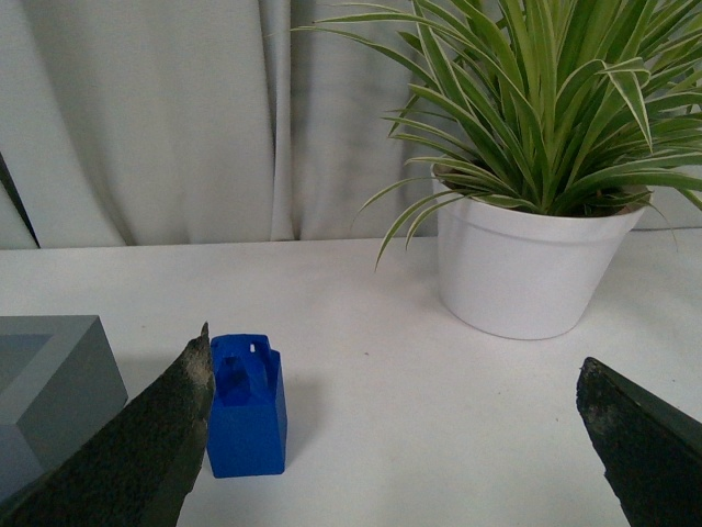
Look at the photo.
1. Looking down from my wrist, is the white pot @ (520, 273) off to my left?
No.
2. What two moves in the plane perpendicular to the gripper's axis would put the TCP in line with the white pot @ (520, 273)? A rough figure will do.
Right by 131 mm; down by 115 mm.
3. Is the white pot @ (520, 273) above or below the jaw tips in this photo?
Above.
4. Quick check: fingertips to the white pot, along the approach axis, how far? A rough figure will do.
236 mm.
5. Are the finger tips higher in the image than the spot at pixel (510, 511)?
Yes.
